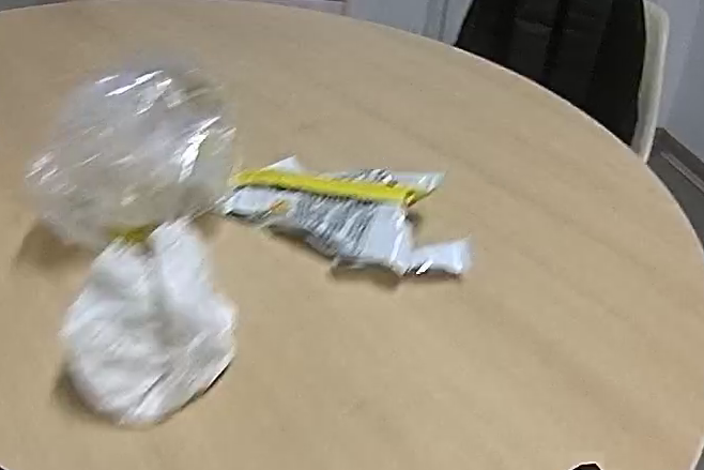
I'm wondering whether the white tissue at 146,336 is less wide than 4in.
a. Yes b. No
a
I want to know how far the black bag at 555,13 is from the white tissue at 146,336.
a. 38.8in b. 72.6in c. 11.1in d. 20.8in
a
